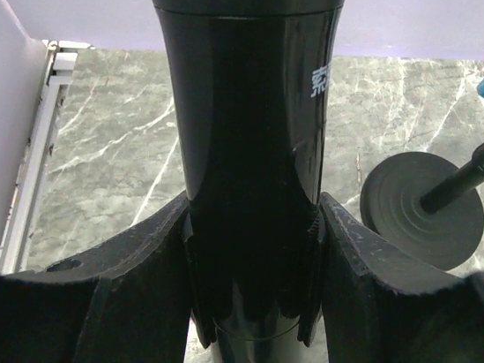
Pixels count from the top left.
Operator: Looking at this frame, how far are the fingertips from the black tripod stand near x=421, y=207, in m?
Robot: approx 0.224 m
